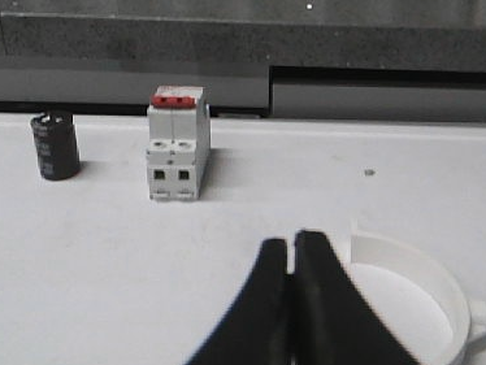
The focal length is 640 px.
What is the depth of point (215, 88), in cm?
58.6
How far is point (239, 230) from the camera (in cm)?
44.2
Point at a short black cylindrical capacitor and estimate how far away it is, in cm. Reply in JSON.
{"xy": [53, 130], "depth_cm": 47.7}
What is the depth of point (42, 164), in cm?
48.9
